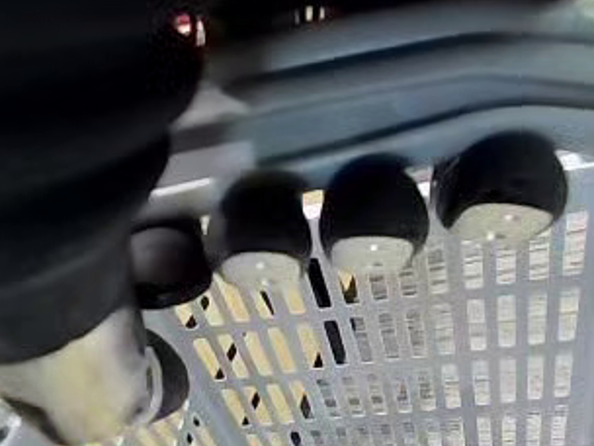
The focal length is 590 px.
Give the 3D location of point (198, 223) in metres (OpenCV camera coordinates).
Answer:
(-0.018, 0.000, 0.104)

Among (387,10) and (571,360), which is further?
(571,360)

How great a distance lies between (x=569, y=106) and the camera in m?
0.08

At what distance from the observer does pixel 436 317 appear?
314 mm

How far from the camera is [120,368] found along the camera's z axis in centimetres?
8.2

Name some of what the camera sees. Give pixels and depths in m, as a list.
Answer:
- handle [583,75]: 0.079 m

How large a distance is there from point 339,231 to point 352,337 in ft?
0.81

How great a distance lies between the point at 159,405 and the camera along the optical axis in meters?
0.10

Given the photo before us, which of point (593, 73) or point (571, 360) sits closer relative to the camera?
point (593, 73)

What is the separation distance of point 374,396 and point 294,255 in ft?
0.91

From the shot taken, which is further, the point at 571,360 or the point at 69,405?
the point at 571,360

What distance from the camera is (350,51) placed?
79 mm

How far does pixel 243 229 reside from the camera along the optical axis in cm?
9.2

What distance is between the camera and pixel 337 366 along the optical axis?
1.120 feet

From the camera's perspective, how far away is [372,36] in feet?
0.26

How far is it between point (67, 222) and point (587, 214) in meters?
0.25

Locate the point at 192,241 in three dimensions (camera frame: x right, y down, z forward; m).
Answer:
(-0.018, 0.003, 0.103)
